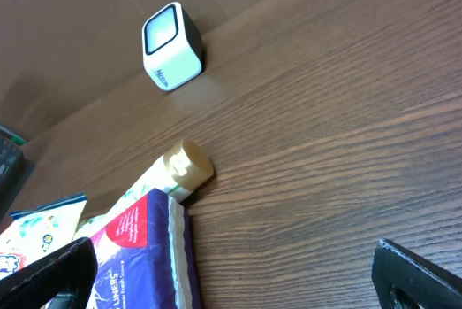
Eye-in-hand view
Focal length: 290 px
**Question:** If the camera may only move in a straight line, which of the white barcode scanner or the purple pack is the longer trip to bump?
Options: the purple pack | the white barcode scanner
**Answer:** the white barcode scanner

**Question:** On a round trip from its current spot to the purple pack and back, does the gripper's return leg head left in the camera view?
Options: no | yes
**Answer:** no

**Question:** Reading the picture as a north-up map, is the white barcode scanner further north than the purple pack?
Options: no | yes
**Answer:** yes

**Question:** Which statement about distance from the camera is true: the purple pack is nearer or the white barcode scanner is nearer?
Options: the purple pack is nearer | the white barcode scanner is nearer
**Answer:** the purple pack is nearer

